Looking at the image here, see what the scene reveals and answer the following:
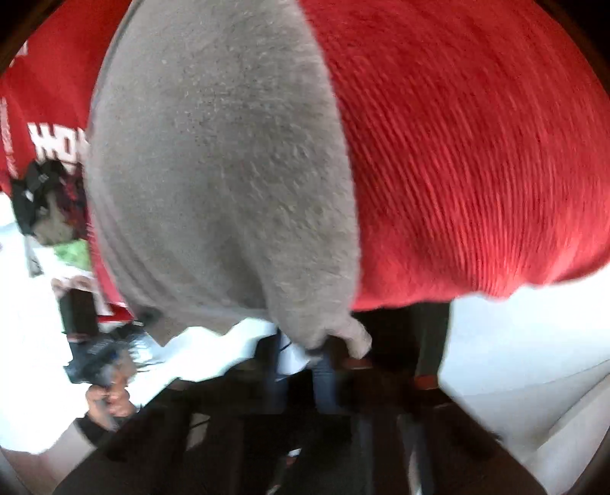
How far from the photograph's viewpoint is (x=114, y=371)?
20.6 centimetres
